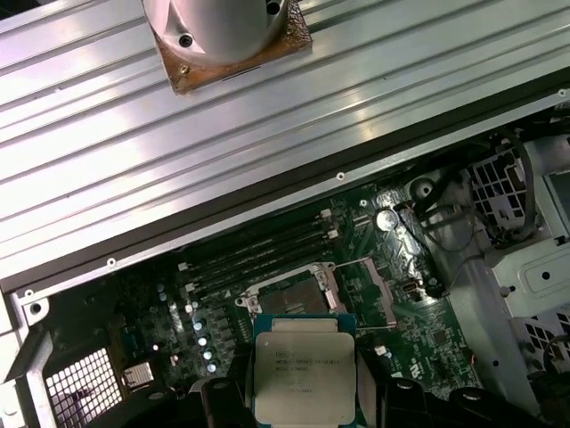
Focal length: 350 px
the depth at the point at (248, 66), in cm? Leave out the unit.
36.3
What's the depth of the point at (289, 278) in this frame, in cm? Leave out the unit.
34.1
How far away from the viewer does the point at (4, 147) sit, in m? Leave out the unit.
0.363
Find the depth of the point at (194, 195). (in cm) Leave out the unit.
35.7
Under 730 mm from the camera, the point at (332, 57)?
yep
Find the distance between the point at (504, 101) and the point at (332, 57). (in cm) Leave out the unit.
21.1
